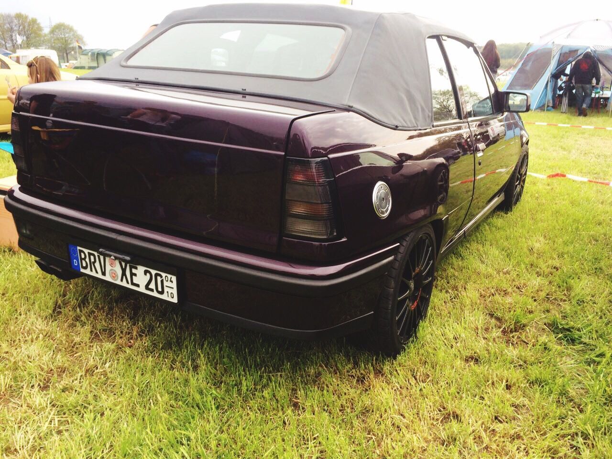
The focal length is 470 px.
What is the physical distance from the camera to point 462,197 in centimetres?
259

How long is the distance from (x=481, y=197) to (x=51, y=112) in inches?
98.1

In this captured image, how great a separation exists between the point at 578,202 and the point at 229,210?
4.22 m

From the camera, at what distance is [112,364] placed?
2029mm

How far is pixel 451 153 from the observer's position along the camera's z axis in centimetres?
232

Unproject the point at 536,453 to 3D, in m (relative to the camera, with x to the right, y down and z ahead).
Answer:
(0.83, 0.81, 1.70)

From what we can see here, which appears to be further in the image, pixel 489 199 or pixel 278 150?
pixel 489 199

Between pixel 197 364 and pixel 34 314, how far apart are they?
0.94 m

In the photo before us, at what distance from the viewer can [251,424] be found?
1.74 m

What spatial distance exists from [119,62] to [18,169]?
2.43ft

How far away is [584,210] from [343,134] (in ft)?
11.9

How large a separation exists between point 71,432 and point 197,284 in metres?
0.68

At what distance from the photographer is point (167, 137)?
1667mm

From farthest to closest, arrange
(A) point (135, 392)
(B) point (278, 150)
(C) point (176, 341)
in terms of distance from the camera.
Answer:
(C) point (176, 341) → (A) point (135, 392) → (B) point (278, 150)

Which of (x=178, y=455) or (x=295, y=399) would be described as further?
(x=295, y=399)

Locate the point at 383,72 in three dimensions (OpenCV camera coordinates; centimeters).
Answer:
(33, -68, 203)

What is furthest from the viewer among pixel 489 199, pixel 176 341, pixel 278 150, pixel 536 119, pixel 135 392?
pixel 536 119

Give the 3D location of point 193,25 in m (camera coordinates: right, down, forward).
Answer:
(-0.59, -1.08, 2.49)

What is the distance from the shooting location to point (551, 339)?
2.39 metres

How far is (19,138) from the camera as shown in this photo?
82.4 inches

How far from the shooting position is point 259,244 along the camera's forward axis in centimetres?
161

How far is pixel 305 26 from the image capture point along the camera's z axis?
2227mm

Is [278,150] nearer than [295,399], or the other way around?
[278,150]
